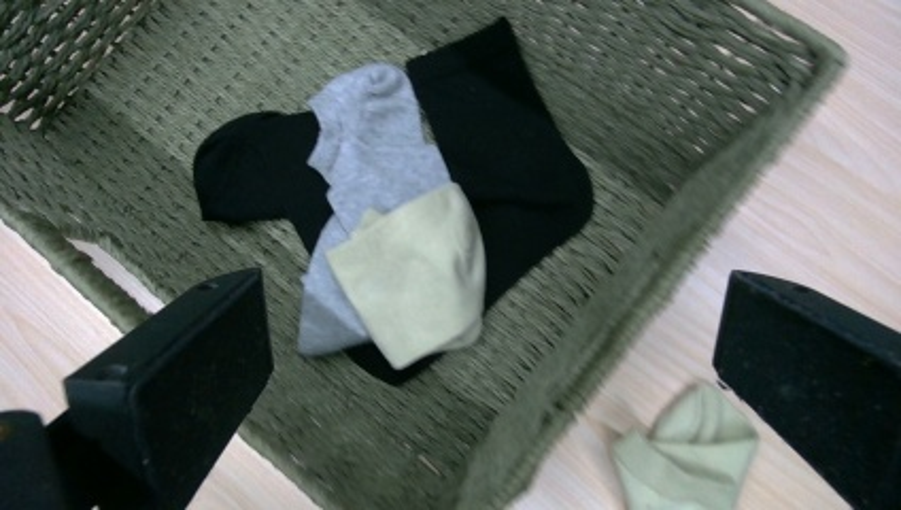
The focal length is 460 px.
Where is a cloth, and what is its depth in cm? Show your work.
Location: (409, 264)
Endpoints: (392, 212), (440, 348)
Size in pixels = √((440 - 392)² + (348 - 212)²) = 144 px
True size ≈ 8.0 cm
Depth = focal length × true size / size in pixels = 460 × 8.0 / 144 = 25.6 cm
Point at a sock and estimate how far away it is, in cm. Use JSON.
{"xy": [372, 158], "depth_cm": 28.3}
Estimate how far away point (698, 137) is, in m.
0.26
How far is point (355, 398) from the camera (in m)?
0.29
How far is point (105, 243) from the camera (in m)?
0.24
